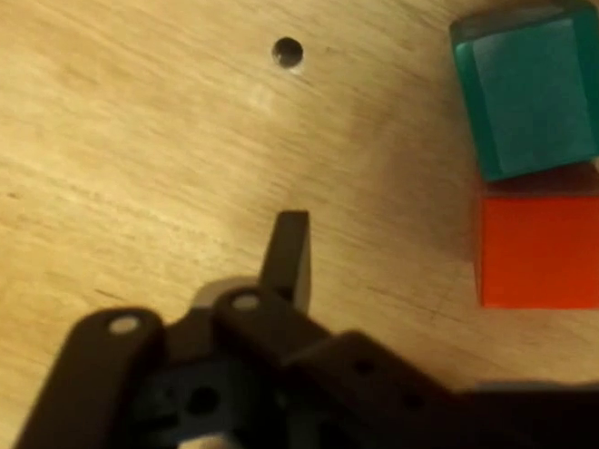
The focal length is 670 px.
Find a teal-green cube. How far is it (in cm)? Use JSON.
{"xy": [528, 52], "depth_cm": 16.8}
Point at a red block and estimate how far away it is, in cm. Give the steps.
Position in the image: (544, 210)
Endpoints: (544, 171), (544, 307)
Size in pixels = 307 - 171 = 136 px
True size ≈ 4.0 cm
Depth = focal length × true size / size in pixels = 670 × 4.0 / 136 = 19.7 cm
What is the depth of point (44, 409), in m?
0.088
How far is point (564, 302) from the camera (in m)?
0.195
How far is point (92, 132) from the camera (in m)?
0.216
